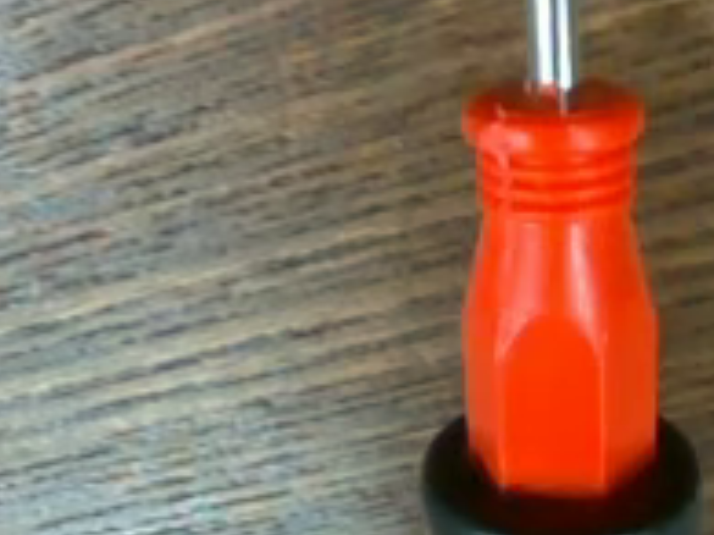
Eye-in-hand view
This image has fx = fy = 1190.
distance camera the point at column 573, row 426 Roughly 0.072 m
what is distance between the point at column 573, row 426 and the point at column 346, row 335 Roughly 0.020 m
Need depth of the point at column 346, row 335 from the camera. Roughly 0.085 m
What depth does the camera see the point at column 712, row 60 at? Roughly 0.072 m
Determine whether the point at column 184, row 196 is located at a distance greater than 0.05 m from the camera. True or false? True
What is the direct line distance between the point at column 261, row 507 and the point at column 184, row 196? Roughly 0.025 m
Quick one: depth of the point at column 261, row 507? Roughly 0.093 m
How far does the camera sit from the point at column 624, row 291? Roughly 0.070 m
